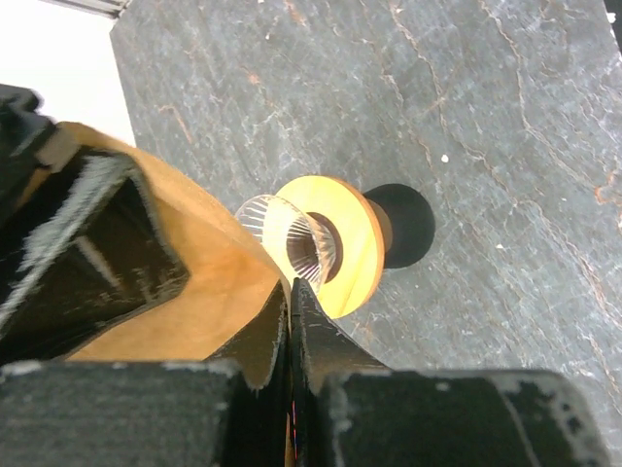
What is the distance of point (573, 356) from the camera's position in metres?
0.37

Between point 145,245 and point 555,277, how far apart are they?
0.36 meters

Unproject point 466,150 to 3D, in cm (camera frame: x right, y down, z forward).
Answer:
(14.8, -7.9, 40.2)

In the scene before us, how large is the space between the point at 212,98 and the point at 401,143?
32.4 cm

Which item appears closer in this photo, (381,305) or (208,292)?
(208,292)

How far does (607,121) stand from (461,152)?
11.5 centimetres

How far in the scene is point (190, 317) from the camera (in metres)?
0.15

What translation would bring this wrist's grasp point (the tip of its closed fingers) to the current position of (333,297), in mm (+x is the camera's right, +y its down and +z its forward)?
(25, 33, 194)

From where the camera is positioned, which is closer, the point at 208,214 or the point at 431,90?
the point at 208,214

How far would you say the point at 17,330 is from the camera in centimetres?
10.4

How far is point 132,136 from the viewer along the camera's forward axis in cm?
78.9

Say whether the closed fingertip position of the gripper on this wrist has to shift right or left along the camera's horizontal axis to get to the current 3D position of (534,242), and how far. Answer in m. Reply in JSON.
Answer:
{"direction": "right", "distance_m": 0.204}

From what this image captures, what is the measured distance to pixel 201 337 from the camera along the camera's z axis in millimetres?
154

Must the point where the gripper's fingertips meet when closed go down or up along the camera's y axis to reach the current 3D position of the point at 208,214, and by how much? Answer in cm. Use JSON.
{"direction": "up", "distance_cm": 2.6}

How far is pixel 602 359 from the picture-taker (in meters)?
0.35

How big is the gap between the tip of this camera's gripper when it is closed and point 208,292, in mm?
33

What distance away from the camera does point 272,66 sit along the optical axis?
54.3 cm

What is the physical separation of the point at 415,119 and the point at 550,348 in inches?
9.85

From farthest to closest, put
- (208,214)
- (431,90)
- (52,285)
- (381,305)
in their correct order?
(381,305)
(431,90)
(208,214)
(52,285)

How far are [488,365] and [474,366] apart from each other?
1.4cm

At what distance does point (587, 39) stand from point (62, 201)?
15.34 inches

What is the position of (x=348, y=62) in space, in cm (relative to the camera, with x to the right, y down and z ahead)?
(4.1, -19.1, 47.0)

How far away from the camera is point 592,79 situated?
0.33 m

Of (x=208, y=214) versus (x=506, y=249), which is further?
(x=506, y=249)

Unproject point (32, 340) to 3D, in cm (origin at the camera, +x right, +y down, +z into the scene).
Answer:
(-7.5, 2.9, 11.0)

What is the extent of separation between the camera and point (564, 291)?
14.43 inches

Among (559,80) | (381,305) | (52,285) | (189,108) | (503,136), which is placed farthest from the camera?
(189,108)
